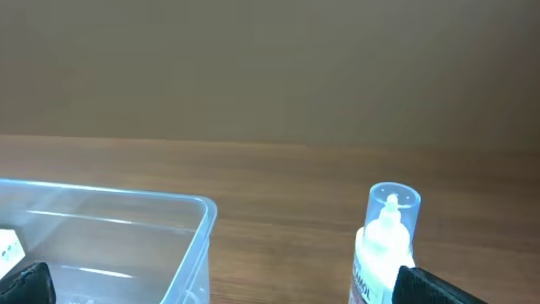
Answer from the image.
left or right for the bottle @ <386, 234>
Right.
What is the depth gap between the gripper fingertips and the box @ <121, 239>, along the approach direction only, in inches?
8 in.
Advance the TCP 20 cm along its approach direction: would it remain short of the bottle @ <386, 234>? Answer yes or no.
No.
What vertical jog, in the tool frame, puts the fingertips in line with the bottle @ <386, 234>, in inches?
Down: 3 in.
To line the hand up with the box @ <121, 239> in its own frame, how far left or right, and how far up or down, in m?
Left: 0.11 m, then down: 0.14 m.
